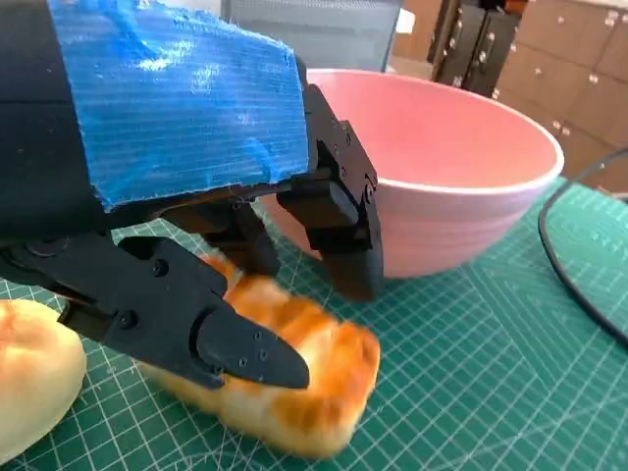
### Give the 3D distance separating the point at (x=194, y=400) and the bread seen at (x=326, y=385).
About 61 mm.

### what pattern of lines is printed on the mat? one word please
grid

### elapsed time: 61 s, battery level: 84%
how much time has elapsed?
61 seconds have elapsed.

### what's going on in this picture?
a black robot gripper is reaching over a bread-like item on a green mat, with a pink bowl just behind it.

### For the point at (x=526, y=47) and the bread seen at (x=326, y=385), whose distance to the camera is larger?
The farther one is the point at (x=526, y=47).

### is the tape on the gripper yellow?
no, it's blue

